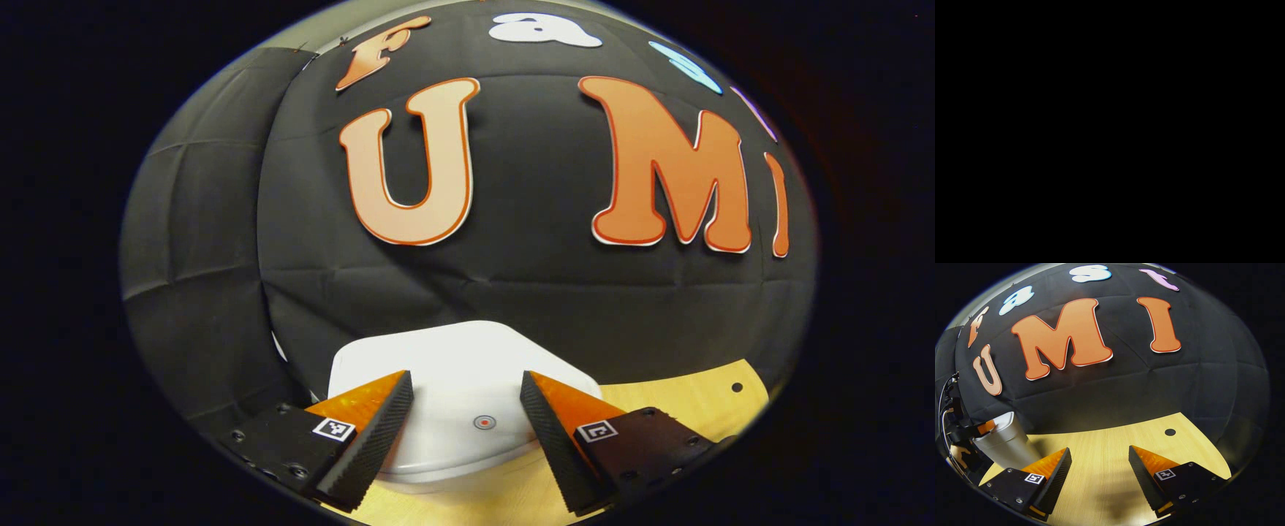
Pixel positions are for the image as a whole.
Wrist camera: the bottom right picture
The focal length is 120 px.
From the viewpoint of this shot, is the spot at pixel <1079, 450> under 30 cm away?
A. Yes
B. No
B
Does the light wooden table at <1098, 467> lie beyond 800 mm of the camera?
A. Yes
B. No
B
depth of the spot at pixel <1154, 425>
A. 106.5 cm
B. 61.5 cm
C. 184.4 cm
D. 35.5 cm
B
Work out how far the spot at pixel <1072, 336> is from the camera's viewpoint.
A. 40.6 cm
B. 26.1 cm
A
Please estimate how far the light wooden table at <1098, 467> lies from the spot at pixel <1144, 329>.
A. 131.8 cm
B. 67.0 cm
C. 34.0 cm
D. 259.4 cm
B
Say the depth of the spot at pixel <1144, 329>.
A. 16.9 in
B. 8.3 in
A
